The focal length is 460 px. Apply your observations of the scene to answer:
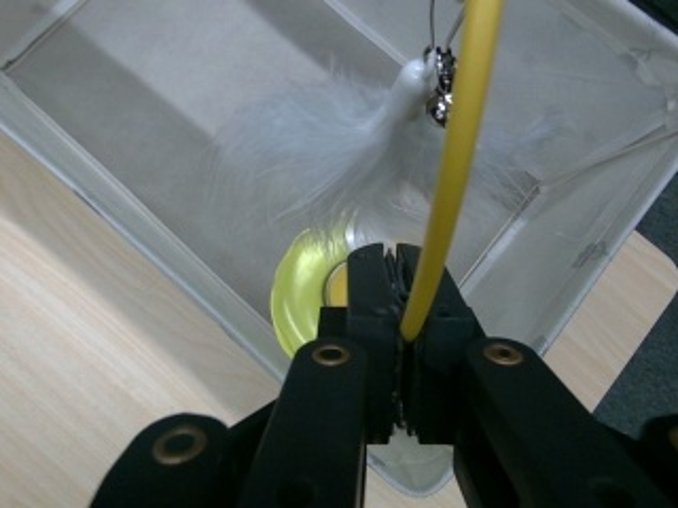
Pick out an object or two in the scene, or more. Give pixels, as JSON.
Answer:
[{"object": "yellow wand", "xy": [443, 180]}, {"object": "white feather", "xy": [325, 149]}, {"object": "small metal bell", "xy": [441, 83]}]

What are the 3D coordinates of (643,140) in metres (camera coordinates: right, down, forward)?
(0.197, -0.074, 0.292)

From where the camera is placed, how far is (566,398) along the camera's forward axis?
62mm

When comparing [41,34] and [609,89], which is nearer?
[609,89]

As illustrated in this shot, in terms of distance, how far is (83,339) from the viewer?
1.328ft

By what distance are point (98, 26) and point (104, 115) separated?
88 millimetres

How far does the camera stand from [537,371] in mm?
68

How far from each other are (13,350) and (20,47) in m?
0.275

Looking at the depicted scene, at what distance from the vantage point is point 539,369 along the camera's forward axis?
69 millimetres

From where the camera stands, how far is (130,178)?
419 millimetres

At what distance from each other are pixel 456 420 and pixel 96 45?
486 mm

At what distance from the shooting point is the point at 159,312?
0.409 metres

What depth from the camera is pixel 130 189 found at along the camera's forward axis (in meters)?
0.417

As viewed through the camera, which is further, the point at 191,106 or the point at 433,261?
the point at 191,106

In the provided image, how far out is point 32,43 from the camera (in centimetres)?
42.9

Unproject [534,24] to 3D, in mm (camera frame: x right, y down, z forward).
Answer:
(133, -155, 306)

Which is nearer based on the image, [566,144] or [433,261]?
[433,261]

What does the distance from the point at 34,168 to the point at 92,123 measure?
6.6 centimetres
